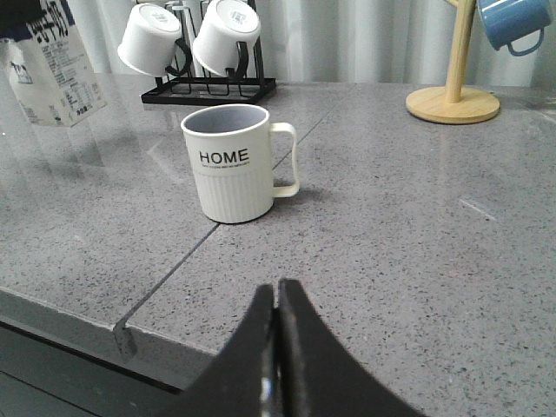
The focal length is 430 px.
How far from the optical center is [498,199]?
41.8 centimetres

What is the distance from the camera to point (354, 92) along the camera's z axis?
740 mm

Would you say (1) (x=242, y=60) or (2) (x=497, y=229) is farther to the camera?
(1) (x=242, y=60)

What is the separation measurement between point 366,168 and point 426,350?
0.26m

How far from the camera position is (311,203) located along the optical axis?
17.37 inches

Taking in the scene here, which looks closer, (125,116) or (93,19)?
(125,116)

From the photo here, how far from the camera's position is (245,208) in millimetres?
412

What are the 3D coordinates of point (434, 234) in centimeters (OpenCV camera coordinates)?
(14.1, 3.1, 37.9)

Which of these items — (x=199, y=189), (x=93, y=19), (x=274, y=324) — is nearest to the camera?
(x=274, y=324)

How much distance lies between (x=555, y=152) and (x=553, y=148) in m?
0.01

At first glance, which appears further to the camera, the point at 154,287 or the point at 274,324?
the point at 154,287

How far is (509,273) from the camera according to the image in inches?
12.97

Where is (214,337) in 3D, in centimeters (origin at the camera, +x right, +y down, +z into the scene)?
(-4.3, 9.7, 30.1)

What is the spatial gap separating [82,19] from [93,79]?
0.56m

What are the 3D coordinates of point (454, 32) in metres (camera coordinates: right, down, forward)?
(0.240, -0.222, 0.577)

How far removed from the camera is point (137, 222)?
440 millimetres

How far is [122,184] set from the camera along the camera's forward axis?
1.699ft

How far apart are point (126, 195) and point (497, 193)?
39.7 centimetres

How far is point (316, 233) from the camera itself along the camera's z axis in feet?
1.30

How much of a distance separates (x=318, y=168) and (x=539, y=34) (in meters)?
0.34

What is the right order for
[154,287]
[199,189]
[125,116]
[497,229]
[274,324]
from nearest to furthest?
[274,324], [154,287], [497,229], [199,189], [125,116]

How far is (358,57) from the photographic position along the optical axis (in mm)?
777

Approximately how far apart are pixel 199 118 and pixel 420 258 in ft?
0.79
